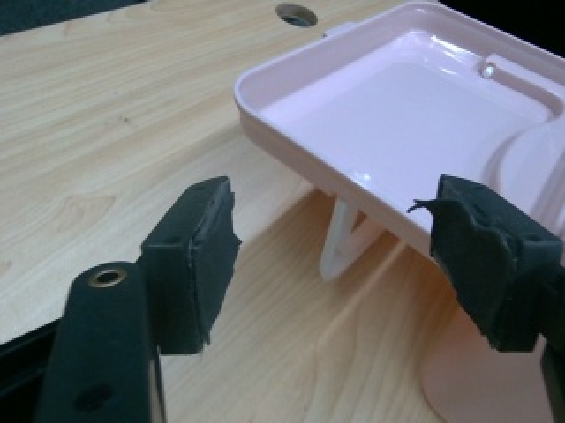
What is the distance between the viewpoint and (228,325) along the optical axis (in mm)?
226

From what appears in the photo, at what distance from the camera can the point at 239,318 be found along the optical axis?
0.23 metres

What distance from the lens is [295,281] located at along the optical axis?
25.0 centimetres

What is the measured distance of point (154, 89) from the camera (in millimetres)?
323

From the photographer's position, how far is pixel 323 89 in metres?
0.24

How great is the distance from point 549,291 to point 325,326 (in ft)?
0.58

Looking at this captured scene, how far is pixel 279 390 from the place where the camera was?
0.21 m

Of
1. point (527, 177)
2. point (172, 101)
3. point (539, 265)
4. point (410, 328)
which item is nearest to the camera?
point (539, 265)

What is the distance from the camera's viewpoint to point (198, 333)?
8.1 cm

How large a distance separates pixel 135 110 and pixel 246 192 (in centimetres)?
11.2

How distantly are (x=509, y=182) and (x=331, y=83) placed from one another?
12.2 centimetres

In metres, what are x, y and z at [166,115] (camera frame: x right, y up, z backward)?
(-0.091, 0.076, -0.309)

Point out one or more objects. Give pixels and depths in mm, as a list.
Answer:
- white loop handle (339, 242): 209 mm

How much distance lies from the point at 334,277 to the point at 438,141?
0.361 feet

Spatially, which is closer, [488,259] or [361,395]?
[488,259]

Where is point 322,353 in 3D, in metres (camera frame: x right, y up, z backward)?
(0.024, -0.085, -0.227)

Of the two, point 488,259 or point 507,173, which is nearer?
point 488,259

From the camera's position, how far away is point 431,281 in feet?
0.89
